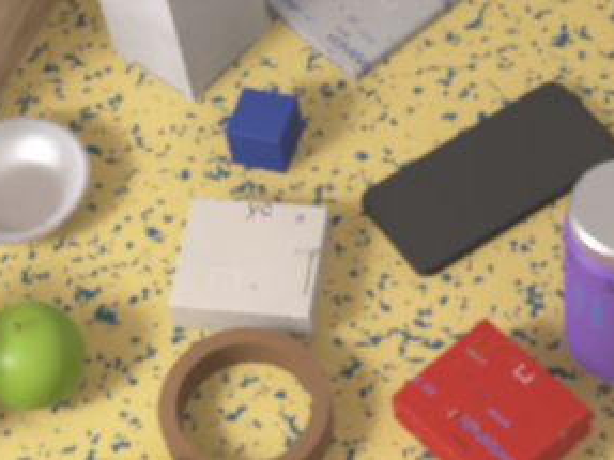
Question: Is the spot at pixel x=7, y=176 farther from the camera than the box at pixel x=490, y=416? Answer yes or no.
Answer: yes

Question: What's the distance to the spot at pixel x=452, y=435 from the camera position? Round it.
Answer: 98 cm

Question: Could you estimate how far the spot at pixel x=332, y=189 is from the camera? Round it.
Answer: 111 cm

Question: The spot at pixel x=212, y=13 is how far from the camera? Round it.
Answer: 112 cm

Question: what is distance of the spot at pixel x=332, y=287 to the camera
Round it.
Answer: 107 cm

